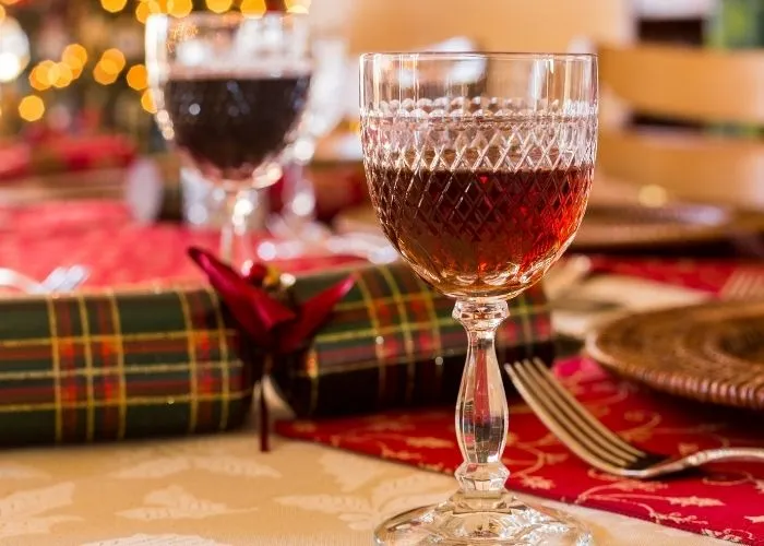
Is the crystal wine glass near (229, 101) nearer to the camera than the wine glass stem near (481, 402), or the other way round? wine glass stem
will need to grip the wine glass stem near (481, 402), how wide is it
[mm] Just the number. 15
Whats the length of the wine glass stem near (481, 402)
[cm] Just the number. 6.1
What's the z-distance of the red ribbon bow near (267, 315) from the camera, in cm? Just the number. 77.7
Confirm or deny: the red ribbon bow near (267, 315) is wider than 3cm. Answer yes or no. yes
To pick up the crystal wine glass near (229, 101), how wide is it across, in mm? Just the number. 67
